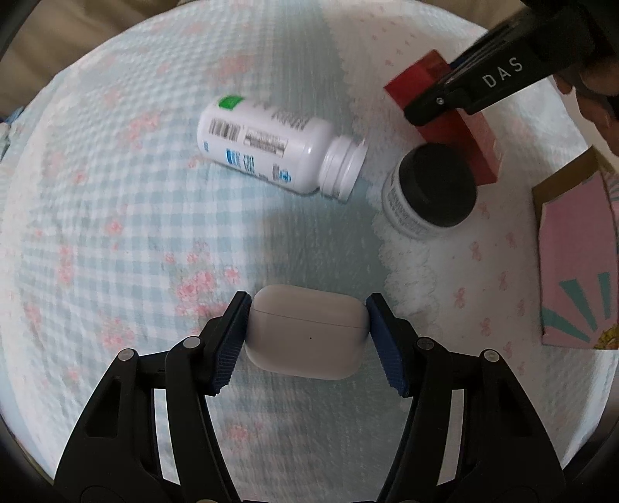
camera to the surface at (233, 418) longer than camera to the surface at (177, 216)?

Nope

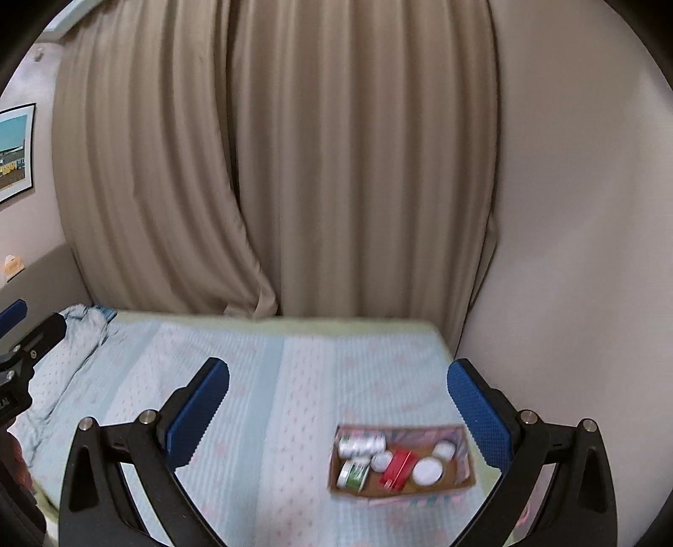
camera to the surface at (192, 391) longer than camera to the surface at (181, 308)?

Nope

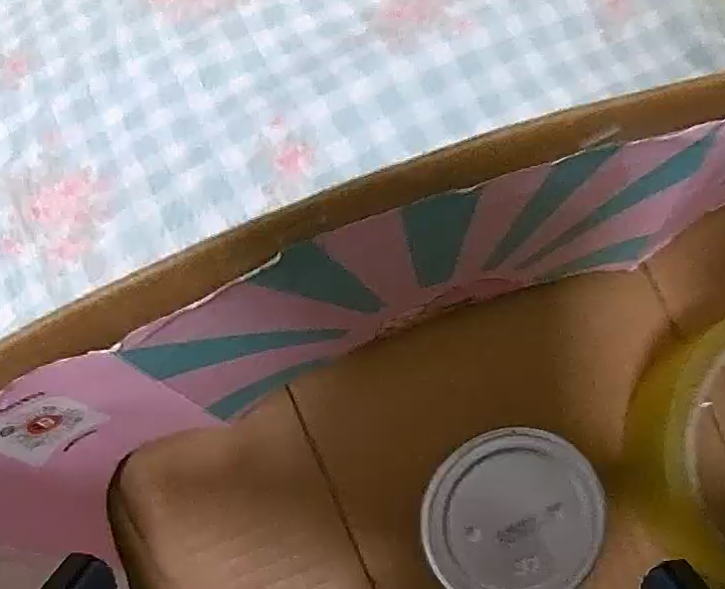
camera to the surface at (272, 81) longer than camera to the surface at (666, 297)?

Yep

